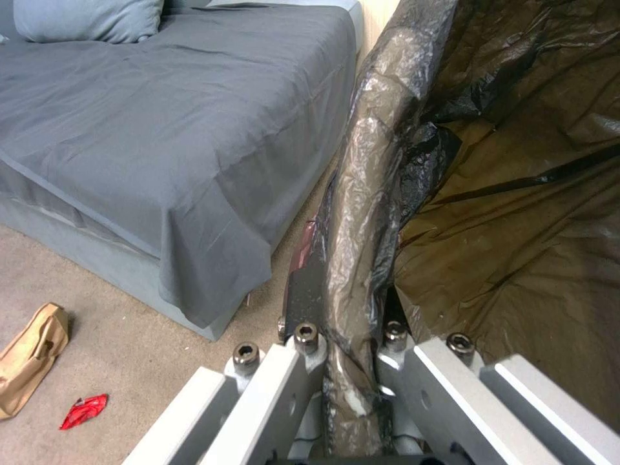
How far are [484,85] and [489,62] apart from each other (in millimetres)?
10

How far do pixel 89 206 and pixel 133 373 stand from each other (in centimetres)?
24.1

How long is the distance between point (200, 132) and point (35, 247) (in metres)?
0.651

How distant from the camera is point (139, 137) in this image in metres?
0.477

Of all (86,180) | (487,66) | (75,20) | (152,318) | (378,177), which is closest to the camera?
(378,177)

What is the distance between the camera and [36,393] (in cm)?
55.6

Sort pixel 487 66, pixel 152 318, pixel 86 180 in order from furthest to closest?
pixel 152 318, pixel 86 180, pixel 487 66

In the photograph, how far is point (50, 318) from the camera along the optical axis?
588 mm

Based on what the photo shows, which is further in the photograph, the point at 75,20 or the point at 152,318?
the point at 75,20

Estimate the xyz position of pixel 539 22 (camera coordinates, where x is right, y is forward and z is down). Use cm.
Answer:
(12.4, 16.8, -8.6)

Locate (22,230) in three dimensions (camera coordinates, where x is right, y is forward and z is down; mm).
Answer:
(-759, 828, -10)

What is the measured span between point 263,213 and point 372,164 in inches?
16.81

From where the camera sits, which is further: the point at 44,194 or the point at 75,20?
the point at 75,20

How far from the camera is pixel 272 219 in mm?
550

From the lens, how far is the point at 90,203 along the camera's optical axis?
0.452 m

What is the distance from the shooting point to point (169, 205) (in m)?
0.391

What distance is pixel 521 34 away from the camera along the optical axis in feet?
0.557

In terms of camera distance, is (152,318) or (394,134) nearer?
(394,134)

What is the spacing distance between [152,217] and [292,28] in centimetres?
47.8

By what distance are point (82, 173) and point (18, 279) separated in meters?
0.481

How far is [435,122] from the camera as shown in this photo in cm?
19.4

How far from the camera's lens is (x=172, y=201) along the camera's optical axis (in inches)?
15.43

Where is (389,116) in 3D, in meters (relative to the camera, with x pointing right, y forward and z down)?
(0.028, 0.110, -0.031)
